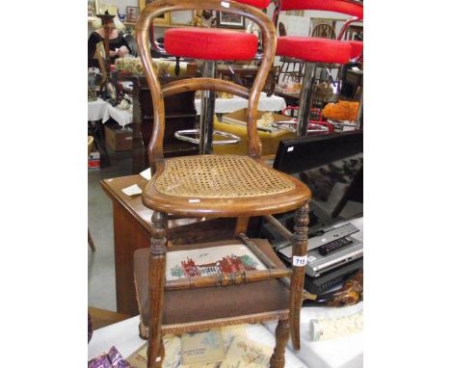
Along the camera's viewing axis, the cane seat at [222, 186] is 1.7 m out.
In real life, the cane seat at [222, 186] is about 0.4 m long.
